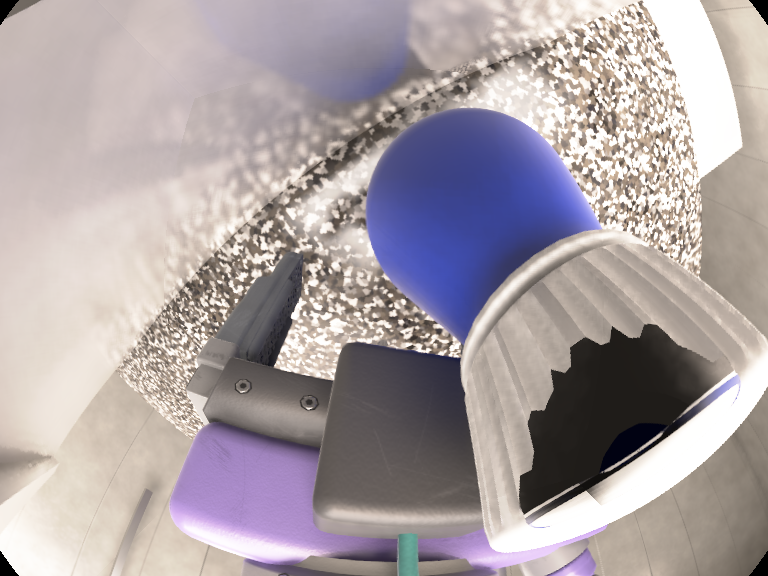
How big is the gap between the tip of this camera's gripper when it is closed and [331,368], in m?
0.134

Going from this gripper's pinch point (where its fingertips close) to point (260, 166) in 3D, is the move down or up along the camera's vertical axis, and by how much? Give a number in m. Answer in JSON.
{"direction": "up", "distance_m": 0.037}

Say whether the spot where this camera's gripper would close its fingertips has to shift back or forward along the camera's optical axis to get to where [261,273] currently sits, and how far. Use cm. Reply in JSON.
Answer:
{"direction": "forward", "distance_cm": 5.1}

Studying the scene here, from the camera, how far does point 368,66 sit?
0.045 meters

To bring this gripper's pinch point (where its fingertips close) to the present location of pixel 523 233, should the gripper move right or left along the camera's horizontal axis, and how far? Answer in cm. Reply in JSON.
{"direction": "right", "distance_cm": 1.7}

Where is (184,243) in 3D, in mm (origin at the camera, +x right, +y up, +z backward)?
(-70, 16, -81)

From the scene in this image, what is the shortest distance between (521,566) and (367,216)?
69.0 centimetres

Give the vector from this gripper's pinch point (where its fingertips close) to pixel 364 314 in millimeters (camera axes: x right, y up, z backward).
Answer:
(-16, -20, -65)

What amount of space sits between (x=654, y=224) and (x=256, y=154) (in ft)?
0.964

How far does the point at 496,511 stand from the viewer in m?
0.015

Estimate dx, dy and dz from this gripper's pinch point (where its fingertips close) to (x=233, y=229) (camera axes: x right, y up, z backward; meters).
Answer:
(-0.100, 0.040, -0.006)

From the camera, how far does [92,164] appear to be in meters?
0.014

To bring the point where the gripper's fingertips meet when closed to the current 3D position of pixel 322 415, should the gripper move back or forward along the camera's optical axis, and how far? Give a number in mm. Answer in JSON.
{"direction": "back", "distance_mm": 96}

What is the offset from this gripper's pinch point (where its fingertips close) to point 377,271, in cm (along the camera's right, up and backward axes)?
(-0.5, 1.4, -4.5)

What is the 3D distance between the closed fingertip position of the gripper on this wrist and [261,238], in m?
0.107

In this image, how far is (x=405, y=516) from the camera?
2.9cm

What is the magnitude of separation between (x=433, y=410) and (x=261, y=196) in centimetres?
12.9

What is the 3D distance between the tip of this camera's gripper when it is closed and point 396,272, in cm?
9.2

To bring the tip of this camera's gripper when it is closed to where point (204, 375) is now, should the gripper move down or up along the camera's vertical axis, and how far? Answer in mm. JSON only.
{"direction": "down", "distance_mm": 25}

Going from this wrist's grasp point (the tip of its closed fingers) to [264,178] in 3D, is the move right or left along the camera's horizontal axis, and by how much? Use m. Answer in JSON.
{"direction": "left", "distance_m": 0.045}
